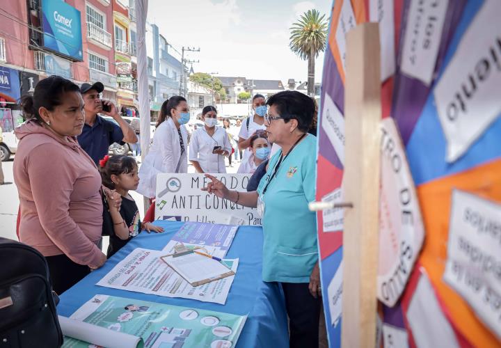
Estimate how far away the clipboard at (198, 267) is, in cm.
163.3
